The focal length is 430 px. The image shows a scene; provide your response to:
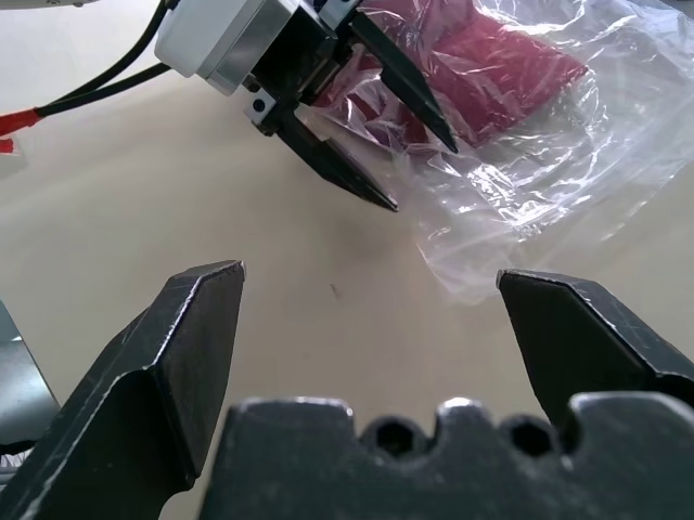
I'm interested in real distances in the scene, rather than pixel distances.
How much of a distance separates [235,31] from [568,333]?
0.442 ft

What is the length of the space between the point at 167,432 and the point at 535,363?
70 mm

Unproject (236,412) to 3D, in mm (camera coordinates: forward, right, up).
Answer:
(51, -13, -18)

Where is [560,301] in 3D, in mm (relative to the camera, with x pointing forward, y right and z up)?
(76, 39, -8)

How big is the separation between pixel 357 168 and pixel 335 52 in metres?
0.047

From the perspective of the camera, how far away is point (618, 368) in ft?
0.208

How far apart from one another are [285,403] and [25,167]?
26.7 cm

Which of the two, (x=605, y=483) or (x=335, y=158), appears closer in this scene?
(x=605, y=483)

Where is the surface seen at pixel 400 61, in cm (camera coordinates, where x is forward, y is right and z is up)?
(17.4, 2.4, 8.1)

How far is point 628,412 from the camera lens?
0.169 ft

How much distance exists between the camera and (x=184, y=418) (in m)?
0.064

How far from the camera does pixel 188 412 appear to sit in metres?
0.065

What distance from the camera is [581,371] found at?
7.2cm

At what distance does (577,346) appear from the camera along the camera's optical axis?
0.238 feet

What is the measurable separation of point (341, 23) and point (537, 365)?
0.466 feet

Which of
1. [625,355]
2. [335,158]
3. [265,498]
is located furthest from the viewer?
[335,158]

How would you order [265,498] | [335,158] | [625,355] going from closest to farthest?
1. [265,498]
2. [625,355]
3. [335,158]

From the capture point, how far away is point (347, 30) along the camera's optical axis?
0.171 m

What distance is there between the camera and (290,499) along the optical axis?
0.138 feet

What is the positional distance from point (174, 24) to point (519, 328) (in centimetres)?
13.7

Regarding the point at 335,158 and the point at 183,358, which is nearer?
the point at 183,358

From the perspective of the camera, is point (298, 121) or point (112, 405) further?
point (298, 121)

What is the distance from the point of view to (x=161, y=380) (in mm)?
59
